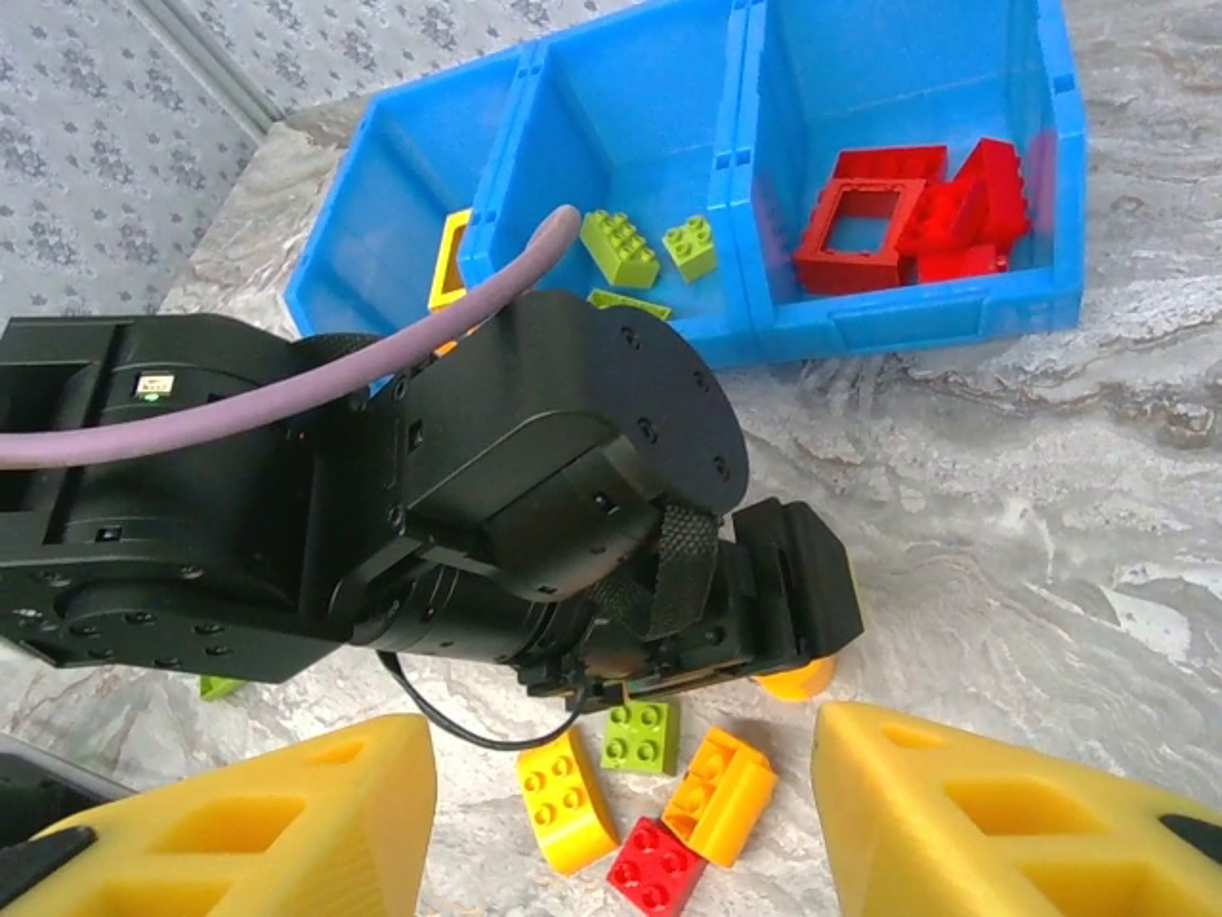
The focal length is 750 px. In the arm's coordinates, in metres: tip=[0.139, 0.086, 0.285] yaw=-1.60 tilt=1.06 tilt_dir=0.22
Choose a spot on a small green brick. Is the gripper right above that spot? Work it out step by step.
Small green brick: at (642, 726)
Going straight down, the gripper lands at: (884, 867)
Gap right in the image ≈ -0.097 m
Gap up in the image ≈ 0.061 m
Image right, in the arm's axes = (cos(yaw), sin(yaw)) = (cos(-1.60), sin(-1.60)) = (-0.029, -1.000)
Image up, in the arm's axes = (-sin(yaw), cos(yaw)) = (1.000, -0.029)
Move = gap right × image right + gap up × image up = -0.097 × (-0.029, -1.000) + 0.061 × (1.000, -0.029) = (0.064, 0.095) m
Target = tip + move = (0.139, 0.086) + (0.064, 0.095) = (0.203, 0.181) m
Length of the move = √(0.064² + 0.095²) = 0.115 m
Lined up (within 0.02 m)? 0.115 ≥ 0.02, so no
